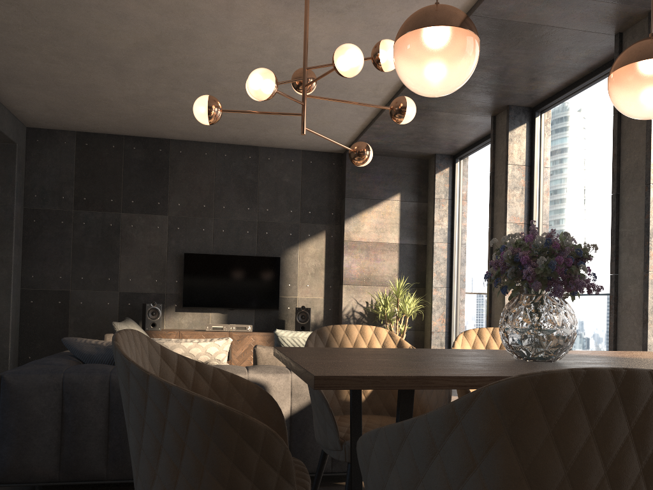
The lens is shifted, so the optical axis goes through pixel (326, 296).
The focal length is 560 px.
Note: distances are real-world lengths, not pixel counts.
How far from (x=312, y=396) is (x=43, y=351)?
6.19 meters

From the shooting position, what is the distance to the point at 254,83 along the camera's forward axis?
338cm

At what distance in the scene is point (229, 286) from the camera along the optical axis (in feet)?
24.5

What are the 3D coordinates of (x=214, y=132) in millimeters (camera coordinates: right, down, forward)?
(-1409, -2067, 7092)

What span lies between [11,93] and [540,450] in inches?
264

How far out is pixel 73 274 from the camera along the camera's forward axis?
7.17 m

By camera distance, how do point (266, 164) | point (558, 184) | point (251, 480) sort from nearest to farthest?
point (251, 480) → point (558, 184) → point (266, 164)

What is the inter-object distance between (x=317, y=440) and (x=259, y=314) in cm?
566

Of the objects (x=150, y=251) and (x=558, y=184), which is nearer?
(x=558, y=184)

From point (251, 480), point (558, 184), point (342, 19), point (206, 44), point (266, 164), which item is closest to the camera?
point (251, 480)

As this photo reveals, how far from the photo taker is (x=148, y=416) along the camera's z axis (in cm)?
129

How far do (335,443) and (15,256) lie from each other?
6.30 metres

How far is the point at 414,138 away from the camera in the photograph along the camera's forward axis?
6.94 m

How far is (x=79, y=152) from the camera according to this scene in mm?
7201

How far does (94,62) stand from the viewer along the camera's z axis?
5092 millimetres

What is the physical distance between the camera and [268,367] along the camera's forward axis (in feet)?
9.26

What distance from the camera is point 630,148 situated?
13.4ft

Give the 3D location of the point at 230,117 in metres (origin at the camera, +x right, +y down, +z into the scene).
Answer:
(-1.11, -2.07, 6.49)

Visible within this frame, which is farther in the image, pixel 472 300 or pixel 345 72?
pixel 472 300

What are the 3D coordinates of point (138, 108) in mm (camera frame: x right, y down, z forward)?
(-2100, -2099, 6296)

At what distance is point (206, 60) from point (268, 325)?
3.66 m

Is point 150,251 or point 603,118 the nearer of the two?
point 603,118

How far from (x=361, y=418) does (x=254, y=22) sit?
142 inches
